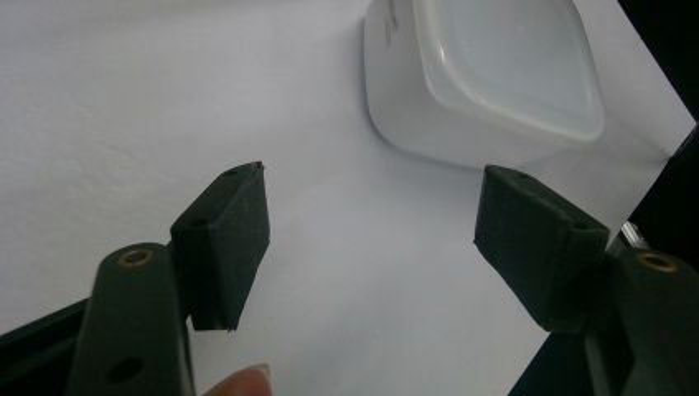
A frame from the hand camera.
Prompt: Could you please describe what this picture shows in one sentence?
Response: Two dark gripper jaws are open above a white surface, with a white lidded container near the top right and a fingertip visible at the bottom edge.

Prompt: Please report the distance between the lens and the container located at (487, 75). Give it in inches.
Response: 6.0 inches

Prompt: Could you check which is nearer to the camera, point (628, 146) or point (75, 25)?
Response: point (75, 25)

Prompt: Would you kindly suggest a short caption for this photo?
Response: Open gripper near a white container

Prompt: What's the length of the vector from the container located at (487, 75) to point (361, 38) (inches)?
Response: 3.7 inches

Prompt: How far does the camera sit from point (299, 348) (inches)?
Response: 5.8 inches

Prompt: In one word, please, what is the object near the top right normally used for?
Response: Storage

